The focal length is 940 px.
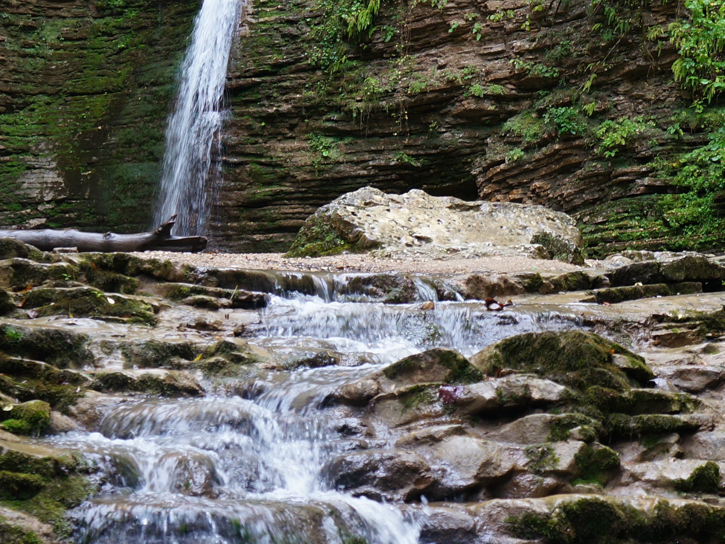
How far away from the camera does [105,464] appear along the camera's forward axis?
457cm

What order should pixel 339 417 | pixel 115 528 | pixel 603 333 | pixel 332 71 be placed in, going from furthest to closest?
pixel 332 71 > pixel 603 333 > pixel 339 417 > pixel 115 528

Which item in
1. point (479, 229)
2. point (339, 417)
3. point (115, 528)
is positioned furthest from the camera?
point (479, 229)

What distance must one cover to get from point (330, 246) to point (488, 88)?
11.2 ft

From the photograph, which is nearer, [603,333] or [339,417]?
[339,417]

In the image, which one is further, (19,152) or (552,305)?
(19,152)

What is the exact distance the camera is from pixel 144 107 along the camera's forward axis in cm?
1531

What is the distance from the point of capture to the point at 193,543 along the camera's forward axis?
13.3 feet

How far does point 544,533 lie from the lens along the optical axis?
4.36 meters

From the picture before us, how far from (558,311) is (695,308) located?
1.10 metres

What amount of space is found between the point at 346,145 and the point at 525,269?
5.35 meters

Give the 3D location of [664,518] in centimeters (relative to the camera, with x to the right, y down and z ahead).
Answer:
(146, 118, 443)

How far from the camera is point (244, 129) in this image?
47.2ft

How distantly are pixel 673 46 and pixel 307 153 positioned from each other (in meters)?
5.38

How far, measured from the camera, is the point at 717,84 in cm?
1063

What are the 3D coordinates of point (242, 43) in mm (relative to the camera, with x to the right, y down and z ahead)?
(-1834, -3561, 14857)

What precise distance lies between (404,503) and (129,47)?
13.0 meters

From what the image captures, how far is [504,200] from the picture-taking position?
12474mm

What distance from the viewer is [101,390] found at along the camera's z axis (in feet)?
18.7

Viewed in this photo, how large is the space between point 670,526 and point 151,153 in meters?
11.9

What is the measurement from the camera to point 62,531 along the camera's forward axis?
4081 millimetres

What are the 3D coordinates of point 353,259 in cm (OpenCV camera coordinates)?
(-8, -14, 1027)
